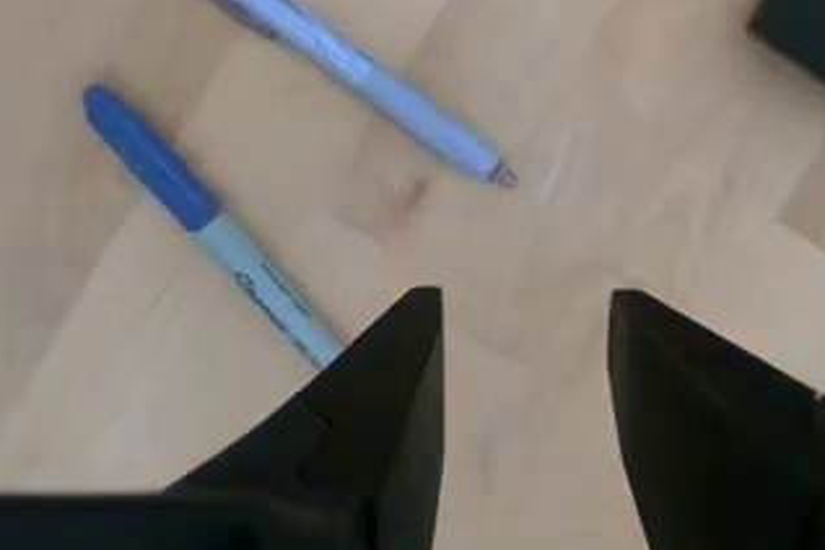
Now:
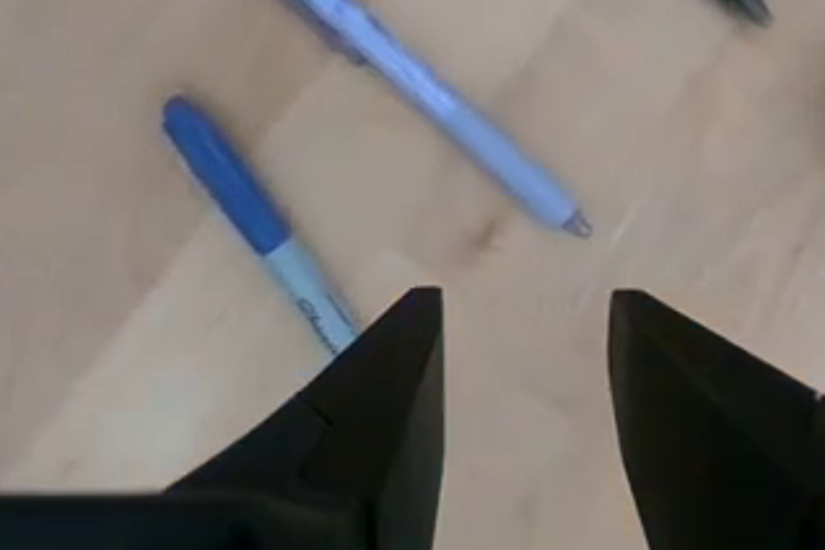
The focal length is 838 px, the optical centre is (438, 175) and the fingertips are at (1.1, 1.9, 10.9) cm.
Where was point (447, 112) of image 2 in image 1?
[362, 78]
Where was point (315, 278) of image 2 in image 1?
[249, 251]
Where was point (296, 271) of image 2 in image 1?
[229, 245]
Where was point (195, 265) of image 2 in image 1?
[130, 249]
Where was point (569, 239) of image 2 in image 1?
[497, 192]
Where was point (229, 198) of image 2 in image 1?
[158, 180]
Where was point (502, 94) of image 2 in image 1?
[415, 55]
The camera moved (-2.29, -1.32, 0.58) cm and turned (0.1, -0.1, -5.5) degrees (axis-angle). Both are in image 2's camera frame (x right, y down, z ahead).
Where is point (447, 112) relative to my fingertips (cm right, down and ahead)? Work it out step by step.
Match in image 1: (362, 78)
Lens distortion: small
Without the rotation = (362, 78) rotated by (-0.1, 0.1, 5.5) degrees = (373, 73)
Disparity in x = 373 - 447 = -74 px
Pixels from centre = 373 - 438 = -65 px
Depth = (focal length * move right - pixels from centre * move ahead) / disparity = (838 * (-2.29) - (-65) * 0.58) / (-74) = (-1919.02 - (-37.7)) / (-74) = -1881.32 / (-74) = 25.4 cm
Right of the camera = (x - centre x) * depth / focal length = (447 - 438) * 25.4 / 838 = 0.3 cm
Down from the camera = (y - centre y) * depth / focal length = (112 - 175) * 25.4 / 838 = -1.9 cm
Offset = (right, down, depth) - fingertips = (0.3, -1.9, 25.4) - (1.1, 1.9, 10.9) = (-0.8, -3.8, 14.5) cm
Between the fingers? no
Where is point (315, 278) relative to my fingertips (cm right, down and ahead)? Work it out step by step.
Match in image 1: (249, 251)
Lens distortion: small
Without the rotation = (249, 251) rotated by (-0.1, 0.1, 5.5) degrees = (244, 234)
Disparity in x = 244 - 315 = -71 px
Pixels from centre = 244 - 438 = -194 px
Depth = (focal length * move right - pixels from centre * move ahead) / disparity = (838 * (-2.29) - (-194) * 0.58) / (-71) = (-1919.02 - (-112.52)) / (-71) = -1806.5 / (-71) = 25.4 cm
Right of the camera = (x - centre x) * depth / focal length = (315 - 438) * 25.4 / 838 = -3.7 cm
Down from the camera = (y - centre y) * depth / focal length = (278 - 175) * 25.4 / 838 = 3.1 cm
Offset = (right, down, depth) - fingertips = (-3.7, 3.1, 25.4) - (1.1, 1.9, 10.9) = (-4.8, 1.2, 14.5) cm
Between the fingers? no
